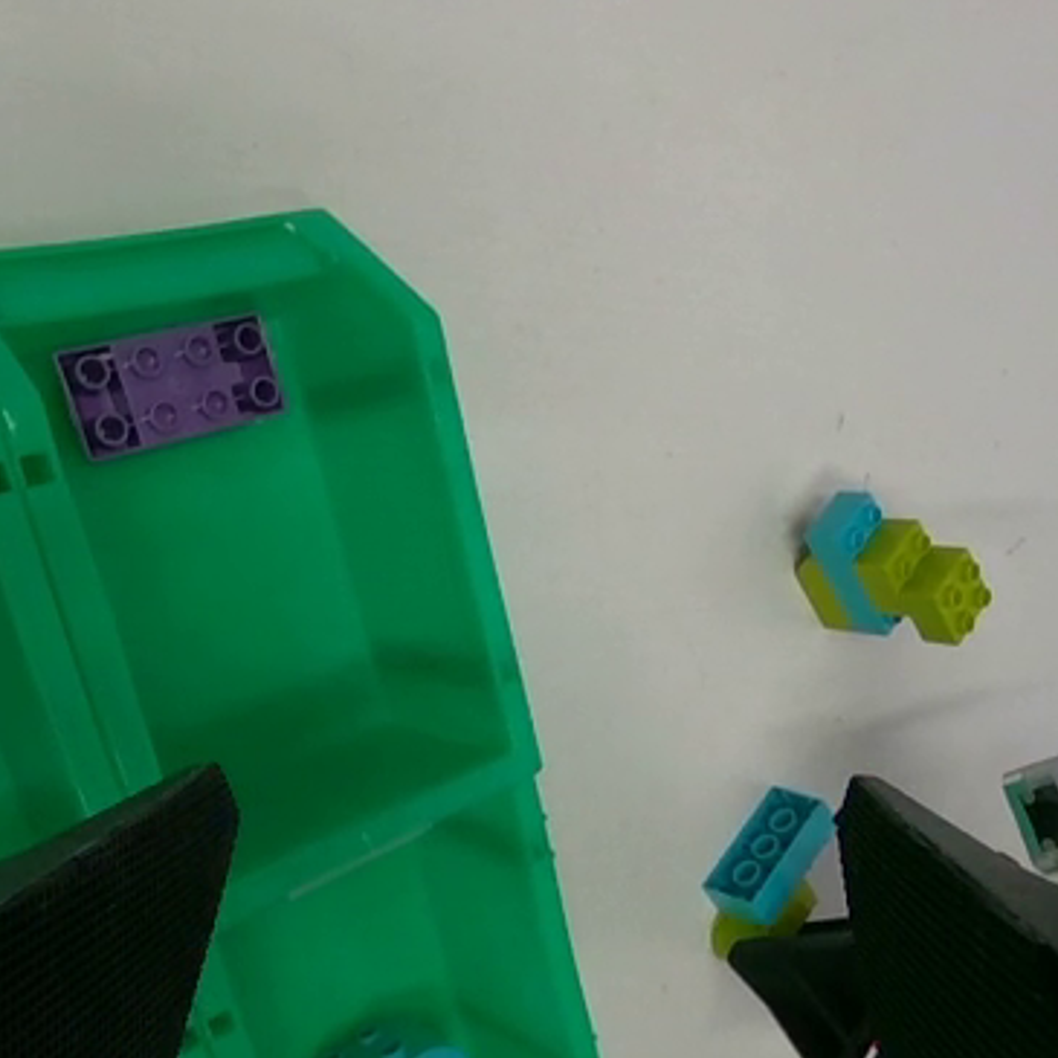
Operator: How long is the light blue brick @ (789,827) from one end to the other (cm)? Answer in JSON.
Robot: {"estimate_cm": 6.5}
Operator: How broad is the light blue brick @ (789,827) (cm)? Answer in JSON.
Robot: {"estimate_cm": 3.5}
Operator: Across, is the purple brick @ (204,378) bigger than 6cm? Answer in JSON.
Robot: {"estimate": false}
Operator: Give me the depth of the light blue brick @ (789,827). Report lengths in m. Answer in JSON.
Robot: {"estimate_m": 0.531}
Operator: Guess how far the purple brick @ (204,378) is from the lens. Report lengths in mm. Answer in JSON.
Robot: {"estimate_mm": 337}
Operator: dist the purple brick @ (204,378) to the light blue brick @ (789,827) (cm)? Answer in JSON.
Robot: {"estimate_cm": 32.9}
